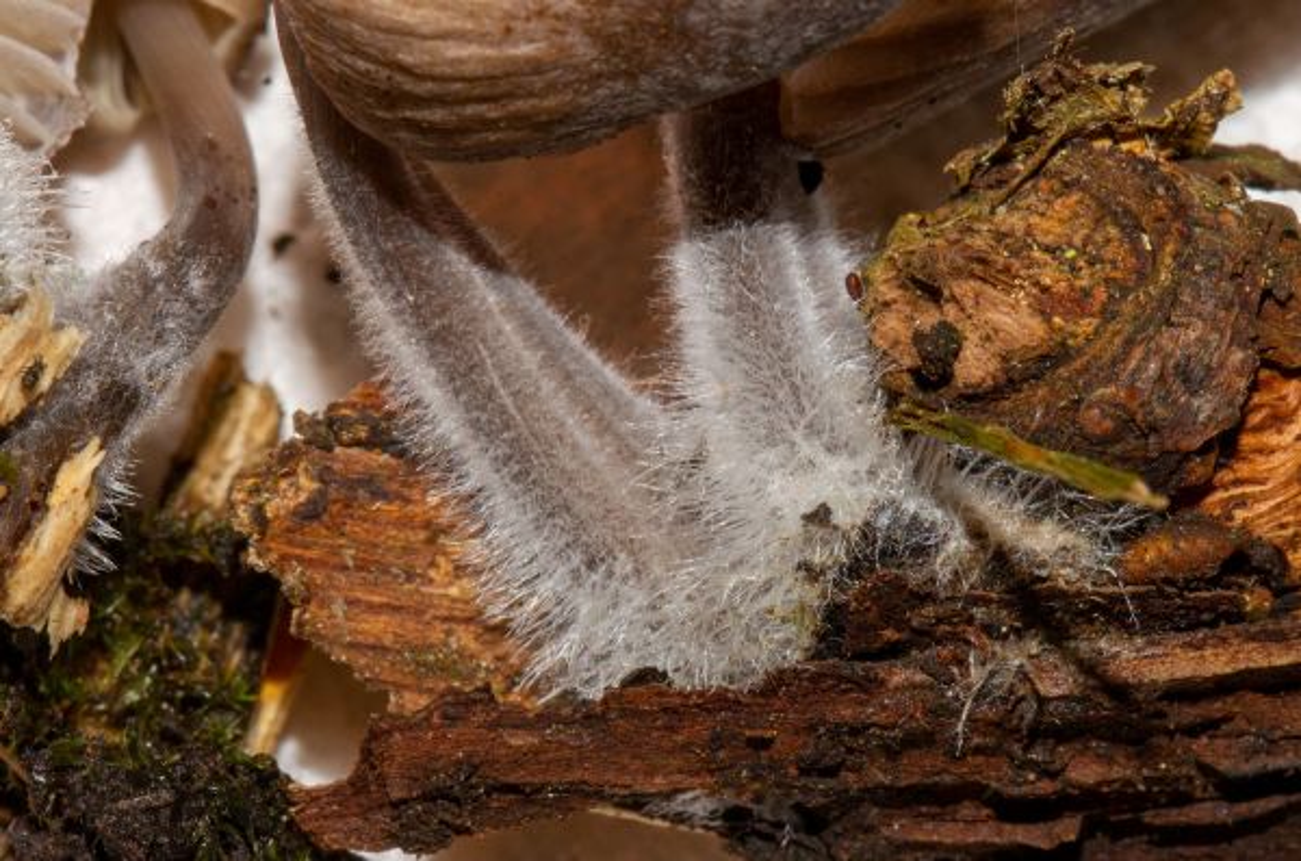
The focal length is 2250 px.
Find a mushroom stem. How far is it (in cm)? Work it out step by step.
Position in the image: (508, 410)
Opposite edges: (287, 27), (671, 671)
Size in the image = √((671 - 287)² + (671 - 27)²) = 750 px
Actual size ≈ 1.7 cm
Depth = focal length · actual size / size in the image = 2250 · 1.7 / 750 = 5.1 cm
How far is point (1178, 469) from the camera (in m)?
0.046
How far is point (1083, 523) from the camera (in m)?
0.048
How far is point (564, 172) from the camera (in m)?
0.060
